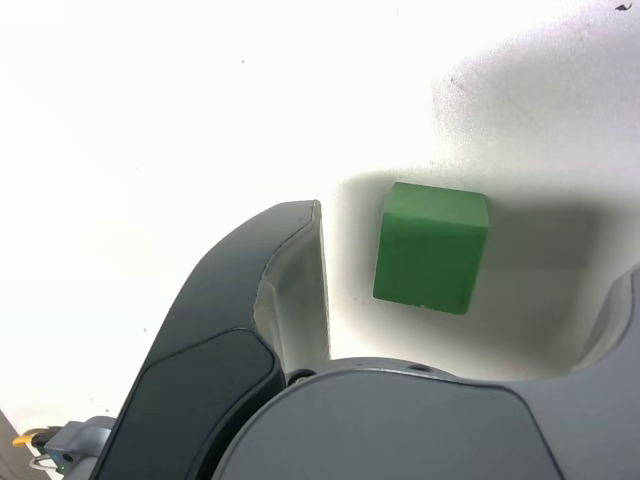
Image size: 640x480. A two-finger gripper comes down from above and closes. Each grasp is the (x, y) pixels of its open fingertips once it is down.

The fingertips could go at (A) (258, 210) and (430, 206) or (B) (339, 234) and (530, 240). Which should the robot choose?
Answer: B

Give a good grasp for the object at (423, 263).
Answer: [[363, 225], [500, 245]]

